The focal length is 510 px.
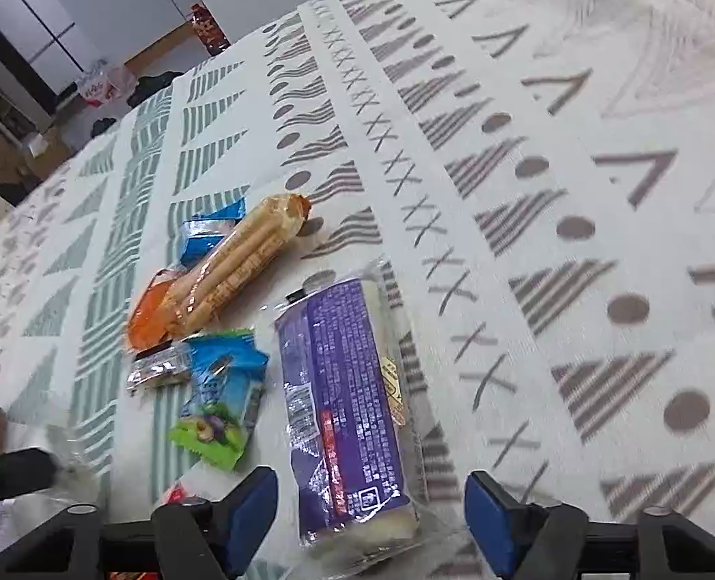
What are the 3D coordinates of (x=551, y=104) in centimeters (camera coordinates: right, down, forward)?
(10.3, -10.4, 25.0)

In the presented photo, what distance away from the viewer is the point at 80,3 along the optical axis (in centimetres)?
197.9

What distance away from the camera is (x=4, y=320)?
0.411m

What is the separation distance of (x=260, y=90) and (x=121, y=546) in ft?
1.336

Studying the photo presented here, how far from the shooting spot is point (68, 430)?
0.874 ft

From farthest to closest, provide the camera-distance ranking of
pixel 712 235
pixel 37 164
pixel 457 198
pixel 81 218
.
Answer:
pixel 37 164
pixel 81 218
pixel 457 198
pixel 712 235

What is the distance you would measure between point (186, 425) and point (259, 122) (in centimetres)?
25.2

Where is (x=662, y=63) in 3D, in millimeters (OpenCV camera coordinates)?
(160, -128, 219)

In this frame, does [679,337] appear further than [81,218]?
No

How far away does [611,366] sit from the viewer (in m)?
0.158

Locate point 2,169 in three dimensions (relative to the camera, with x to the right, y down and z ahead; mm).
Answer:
(-1471, -553, 1710)

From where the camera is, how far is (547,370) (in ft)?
0.553

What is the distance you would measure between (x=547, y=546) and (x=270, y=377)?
164 mm

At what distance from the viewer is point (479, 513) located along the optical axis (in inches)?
4.13

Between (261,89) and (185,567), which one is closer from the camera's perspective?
(185,567)

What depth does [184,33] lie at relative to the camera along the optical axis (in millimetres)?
2255

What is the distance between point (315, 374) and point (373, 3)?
0.412m

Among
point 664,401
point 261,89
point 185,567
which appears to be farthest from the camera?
point 261,89

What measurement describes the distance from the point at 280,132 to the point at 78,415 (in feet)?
0.767

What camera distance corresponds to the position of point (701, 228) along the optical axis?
17.0 cm

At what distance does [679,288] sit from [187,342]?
0.685 ft

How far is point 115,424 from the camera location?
248 millimetres

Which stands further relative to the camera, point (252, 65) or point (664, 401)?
point (252, 65)
